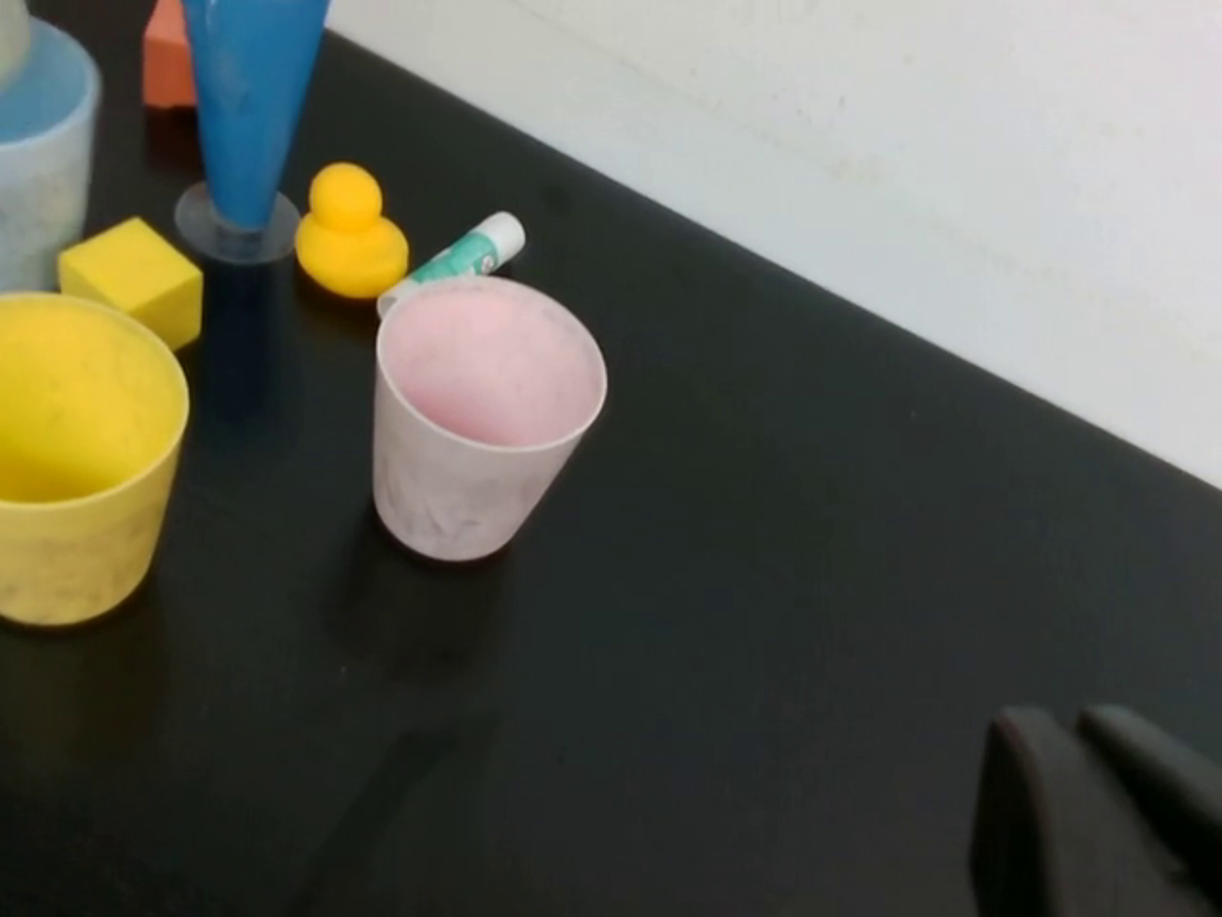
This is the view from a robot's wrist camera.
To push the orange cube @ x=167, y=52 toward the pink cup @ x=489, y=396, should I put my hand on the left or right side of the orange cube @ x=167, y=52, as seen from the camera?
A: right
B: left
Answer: B
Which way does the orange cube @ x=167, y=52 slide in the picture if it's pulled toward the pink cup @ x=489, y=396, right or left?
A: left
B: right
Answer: B
